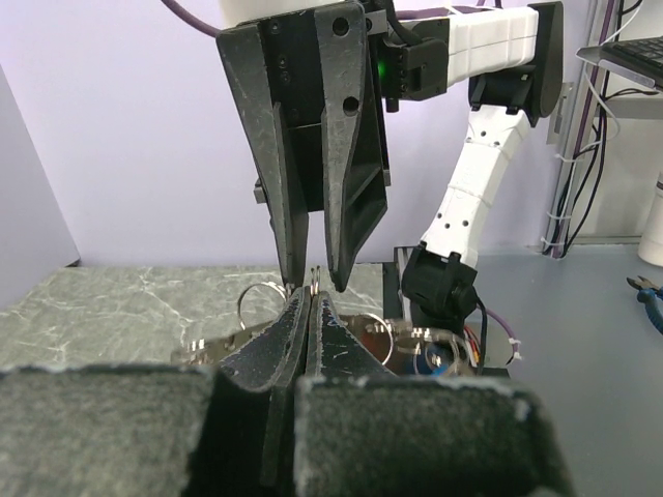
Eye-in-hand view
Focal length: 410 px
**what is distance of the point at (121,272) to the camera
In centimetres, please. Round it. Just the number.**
84

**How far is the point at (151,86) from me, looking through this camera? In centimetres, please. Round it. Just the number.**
73

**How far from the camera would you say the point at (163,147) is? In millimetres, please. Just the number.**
782

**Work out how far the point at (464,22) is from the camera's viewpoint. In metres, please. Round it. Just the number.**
0.34

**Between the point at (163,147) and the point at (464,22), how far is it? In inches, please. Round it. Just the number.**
24

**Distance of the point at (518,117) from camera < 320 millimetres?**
No.

